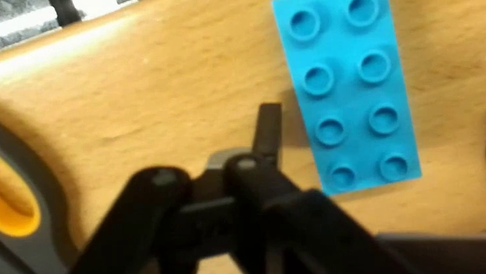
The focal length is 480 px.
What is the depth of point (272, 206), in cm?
9.6
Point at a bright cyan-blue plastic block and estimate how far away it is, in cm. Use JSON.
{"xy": [334, 15], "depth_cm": 14.5}
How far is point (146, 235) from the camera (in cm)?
9.3
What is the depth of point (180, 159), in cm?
18.4
